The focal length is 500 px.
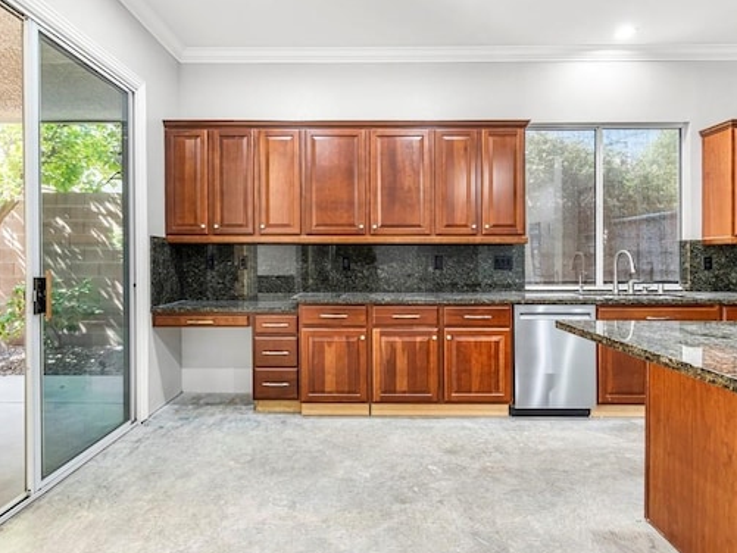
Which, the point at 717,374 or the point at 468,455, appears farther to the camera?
the point at 468,455

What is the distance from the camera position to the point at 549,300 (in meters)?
3.75

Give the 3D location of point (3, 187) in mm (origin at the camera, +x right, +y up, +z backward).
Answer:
(-1738, 424, -2283)

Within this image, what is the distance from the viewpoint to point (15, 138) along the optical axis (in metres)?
2.30

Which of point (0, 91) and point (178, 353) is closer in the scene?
point (0, 91)

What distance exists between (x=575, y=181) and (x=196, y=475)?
12.4ft

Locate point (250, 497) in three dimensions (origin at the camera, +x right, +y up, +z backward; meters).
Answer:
(-0.59, -1.11, -2.47)

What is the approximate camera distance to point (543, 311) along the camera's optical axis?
3.77m

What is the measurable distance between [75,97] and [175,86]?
152 centimetres

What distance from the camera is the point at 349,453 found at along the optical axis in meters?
3.08

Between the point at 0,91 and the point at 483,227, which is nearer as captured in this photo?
the point at 0,91

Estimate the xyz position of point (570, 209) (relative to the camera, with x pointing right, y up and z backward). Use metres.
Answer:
(1.73, 0.58, -4.44)

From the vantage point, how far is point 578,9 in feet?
11.9

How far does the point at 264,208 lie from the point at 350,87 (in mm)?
1315

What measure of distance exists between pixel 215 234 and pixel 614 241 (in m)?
3.38

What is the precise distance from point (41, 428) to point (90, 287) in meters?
0.86

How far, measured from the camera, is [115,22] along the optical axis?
313 centimetres

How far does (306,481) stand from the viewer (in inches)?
105

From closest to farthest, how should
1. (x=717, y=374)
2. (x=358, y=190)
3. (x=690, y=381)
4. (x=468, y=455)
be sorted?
1. (x=717, y=374)
2. (x=690, y=381)
3. (x=468, y=455)
4. (x=358, y=190)

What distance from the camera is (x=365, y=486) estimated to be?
2640 millimetres

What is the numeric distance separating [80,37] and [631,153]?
14.0ft

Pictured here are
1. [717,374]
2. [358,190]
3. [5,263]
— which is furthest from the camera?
[358,190]

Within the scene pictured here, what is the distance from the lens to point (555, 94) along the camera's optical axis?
4361 millimetres
